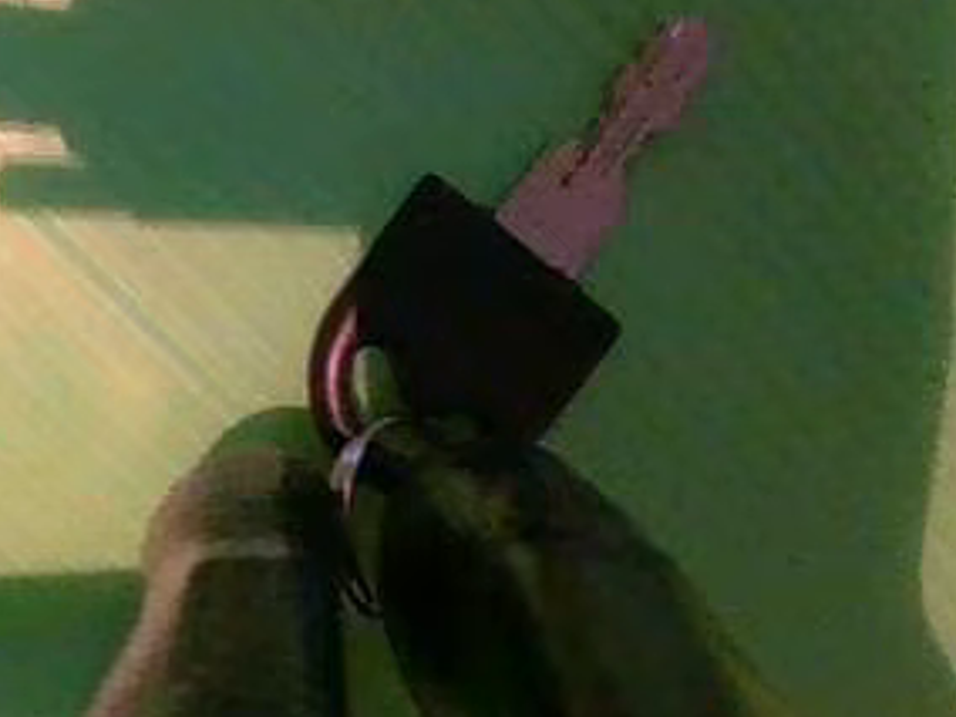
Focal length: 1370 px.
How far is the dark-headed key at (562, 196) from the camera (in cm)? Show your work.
Physical size ≈ 3.8 cm
Edge pixels: (405, 413), (690, 21)
Size in pixels = sqrt((690 - 405)^2 + (413 - 21)^2) = 485 px
Depth = focal length * physical size / size in pixels = 1370 * 3.8 / 485 = 10.7 cm
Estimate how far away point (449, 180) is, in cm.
10.7
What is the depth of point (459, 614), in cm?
8.2
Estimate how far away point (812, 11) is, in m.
0.108
